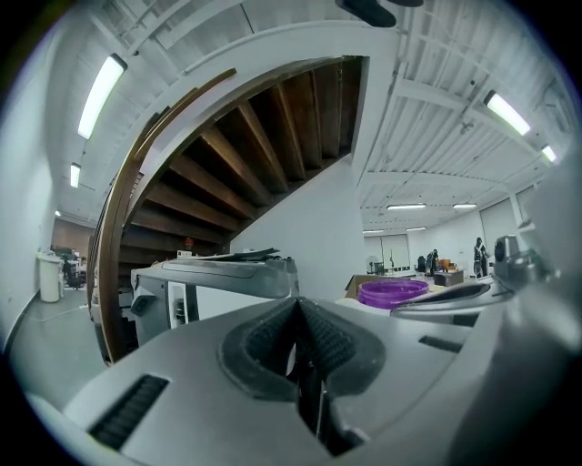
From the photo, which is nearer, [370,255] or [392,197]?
[392,197]

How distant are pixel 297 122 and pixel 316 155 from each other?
47.8 cm

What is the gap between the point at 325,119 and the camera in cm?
107.7

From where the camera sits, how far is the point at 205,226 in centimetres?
137.7

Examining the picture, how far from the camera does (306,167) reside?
1.614 m

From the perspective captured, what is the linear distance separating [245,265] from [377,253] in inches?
213.30

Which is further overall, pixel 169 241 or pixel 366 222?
pixel 366 222

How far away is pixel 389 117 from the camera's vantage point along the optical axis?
1.112 metres

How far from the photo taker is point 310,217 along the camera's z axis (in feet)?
5.256

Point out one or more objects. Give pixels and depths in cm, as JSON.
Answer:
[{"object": "washing machine", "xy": [214, 282], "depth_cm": 34.5}]

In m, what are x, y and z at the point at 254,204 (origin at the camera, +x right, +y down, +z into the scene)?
(-0.473, -0.331, 1.607)

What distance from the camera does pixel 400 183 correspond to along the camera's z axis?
2184mm

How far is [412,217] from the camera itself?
3595mm

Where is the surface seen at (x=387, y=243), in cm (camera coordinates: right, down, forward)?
(352.1, 43.9, 453.2)

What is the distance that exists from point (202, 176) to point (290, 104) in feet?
2.806

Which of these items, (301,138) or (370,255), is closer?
(301,138)

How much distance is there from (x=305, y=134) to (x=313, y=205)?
78.4 centimetres

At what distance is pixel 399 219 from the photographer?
3809mm
